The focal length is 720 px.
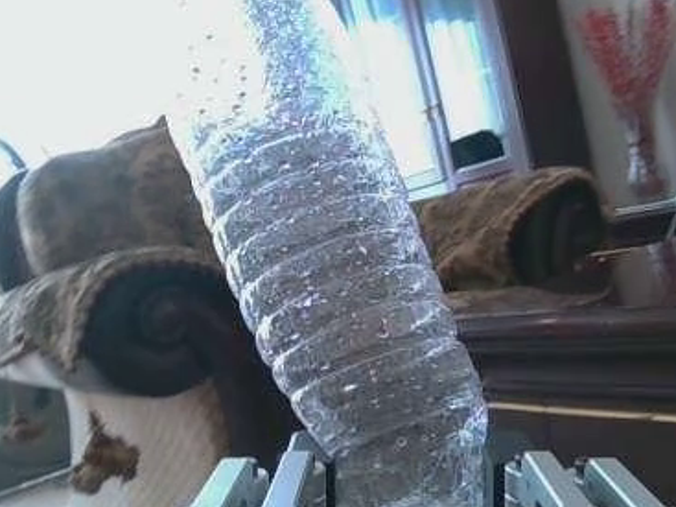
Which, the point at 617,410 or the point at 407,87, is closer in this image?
the point at 617,410

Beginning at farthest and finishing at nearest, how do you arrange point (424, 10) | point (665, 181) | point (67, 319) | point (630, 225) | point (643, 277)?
point (424, 10) → point (665, 181) → point (630, 225) → point (67, 319) → point (643, 277)

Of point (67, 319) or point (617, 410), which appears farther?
point (67, 319)

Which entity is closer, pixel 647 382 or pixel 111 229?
pixel 647 382

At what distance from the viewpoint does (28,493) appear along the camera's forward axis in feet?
8.29

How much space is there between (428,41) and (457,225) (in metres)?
1.73

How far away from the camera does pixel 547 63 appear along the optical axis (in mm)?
3003

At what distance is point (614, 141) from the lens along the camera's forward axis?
301.4cm

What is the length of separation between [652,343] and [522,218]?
3.144ft

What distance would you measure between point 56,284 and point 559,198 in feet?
3.41

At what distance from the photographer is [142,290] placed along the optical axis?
105.6cm

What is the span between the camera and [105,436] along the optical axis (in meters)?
1.02

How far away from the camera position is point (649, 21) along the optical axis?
2.72 metres

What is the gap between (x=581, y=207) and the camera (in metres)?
1.62

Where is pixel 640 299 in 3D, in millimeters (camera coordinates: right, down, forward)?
(268, 41, 630)

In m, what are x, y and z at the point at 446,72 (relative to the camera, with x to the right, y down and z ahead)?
(0.480, -0.795, 3.201)

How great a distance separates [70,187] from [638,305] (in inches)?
52.69

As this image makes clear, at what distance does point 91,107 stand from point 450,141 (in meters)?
1.75

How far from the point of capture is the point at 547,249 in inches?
61.75

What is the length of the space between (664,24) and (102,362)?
8.145 feet

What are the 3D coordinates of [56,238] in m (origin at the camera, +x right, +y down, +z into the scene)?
(-0.606, -0.031, 1.585)

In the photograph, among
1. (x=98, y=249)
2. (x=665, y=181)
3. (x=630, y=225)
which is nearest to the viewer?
(x=98, y=249)

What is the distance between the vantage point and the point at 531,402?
755mm
